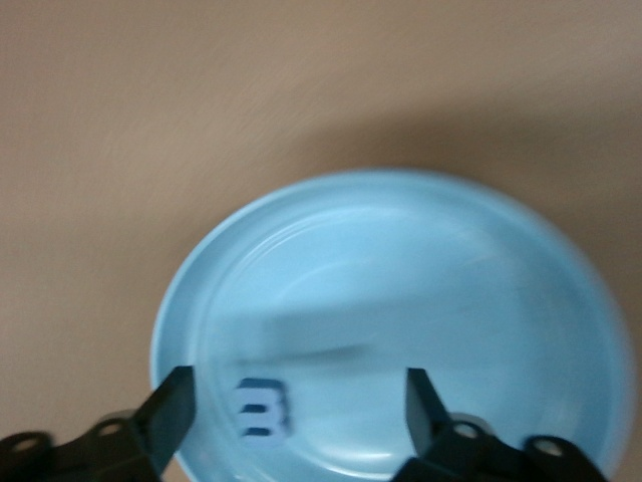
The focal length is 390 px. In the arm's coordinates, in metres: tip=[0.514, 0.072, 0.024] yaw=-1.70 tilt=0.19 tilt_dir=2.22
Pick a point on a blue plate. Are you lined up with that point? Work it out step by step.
Blue plate: at (348, 278)
Spot straight below the gripper: (310, 360)
Offset right in the picture ≈ 0.019 m
Offset up in the picture ≈ 0.043 m
Picture right, in the arm's axes = (cos(yaw), sin(yaw)) = (cos(-1.70), sin(-1.70)) = (-0.129, -0.992)
Picture up, in the arm's axes = (-sin(yaw), cos(yaw)) = (0.992, -0.129)
Move = offset right × picture right + offset up × picture up = 0.019 × (-0.129, -0.992) + 0.043 × (0.992, -0.129) = (0.040, -0.024) m
New position = tip + move = (0.514, 0.072) + (0.040, -0.024) = (0.554, 0.048) m
Distance to move = √(0.040² + (-0.024)²) = 0.047 m
Lined up (within 0.02 m)? 0.047 ≥ 0.02, so no
